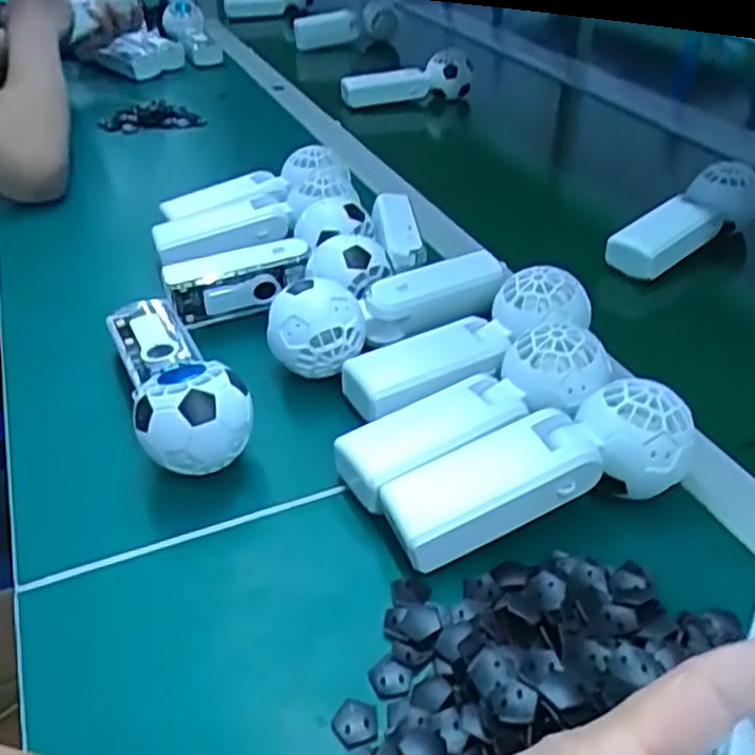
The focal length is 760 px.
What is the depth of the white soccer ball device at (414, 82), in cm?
99.2
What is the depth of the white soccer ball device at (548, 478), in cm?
39.0
